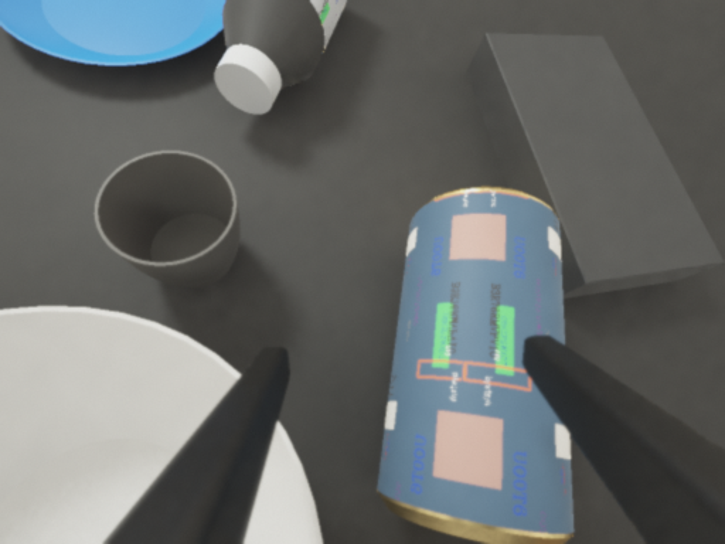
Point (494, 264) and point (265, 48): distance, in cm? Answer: 15.1
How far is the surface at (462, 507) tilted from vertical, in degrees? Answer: 63
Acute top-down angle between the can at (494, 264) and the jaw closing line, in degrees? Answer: 79
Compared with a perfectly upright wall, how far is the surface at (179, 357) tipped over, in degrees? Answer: 25
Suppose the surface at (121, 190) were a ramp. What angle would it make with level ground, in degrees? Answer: 88
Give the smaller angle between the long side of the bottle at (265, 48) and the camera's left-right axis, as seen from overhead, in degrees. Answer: 75
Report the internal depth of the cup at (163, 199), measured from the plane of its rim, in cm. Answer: 4.0
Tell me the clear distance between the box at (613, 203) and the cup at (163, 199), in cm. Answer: 15.6
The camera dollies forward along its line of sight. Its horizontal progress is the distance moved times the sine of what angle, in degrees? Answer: 23
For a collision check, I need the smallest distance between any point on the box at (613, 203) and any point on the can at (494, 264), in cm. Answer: 1.8
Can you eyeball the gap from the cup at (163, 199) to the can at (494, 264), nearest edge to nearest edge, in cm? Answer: 7.3
